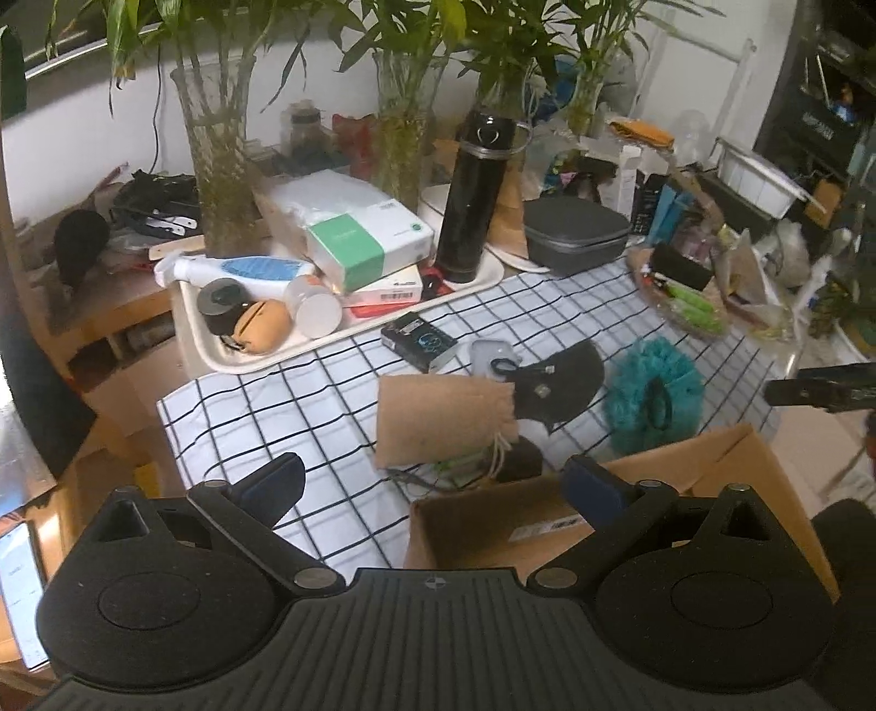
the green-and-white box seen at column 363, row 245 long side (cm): 14.2
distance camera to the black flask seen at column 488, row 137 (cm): 41.9
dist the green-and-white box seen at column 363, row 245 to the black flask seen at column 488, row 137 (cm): 19.6
